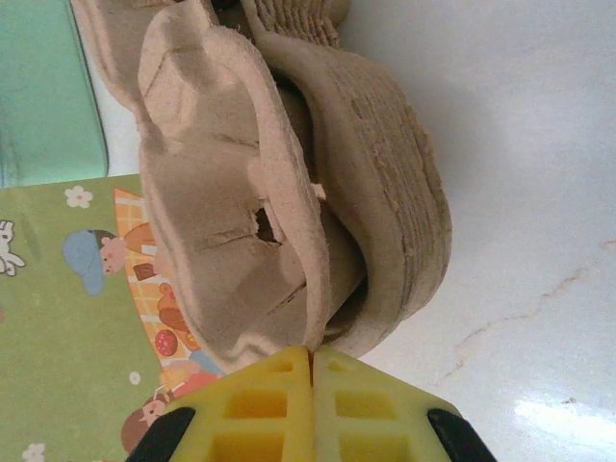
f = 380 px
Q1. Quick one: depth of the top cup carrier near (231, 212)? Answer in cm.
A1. 16.2 centimetres.

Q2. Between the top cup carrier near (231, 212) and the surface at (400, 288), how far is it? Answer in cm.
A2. 8.7 centimetres.

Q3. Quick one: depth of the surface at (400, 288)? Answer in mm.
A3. 102 millimetres.

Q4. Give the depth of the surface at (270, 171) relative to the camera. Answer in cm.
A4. 9.1 centimetres.

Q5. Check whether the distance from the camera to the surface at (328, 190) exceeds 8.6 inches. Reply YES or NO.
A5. NO.

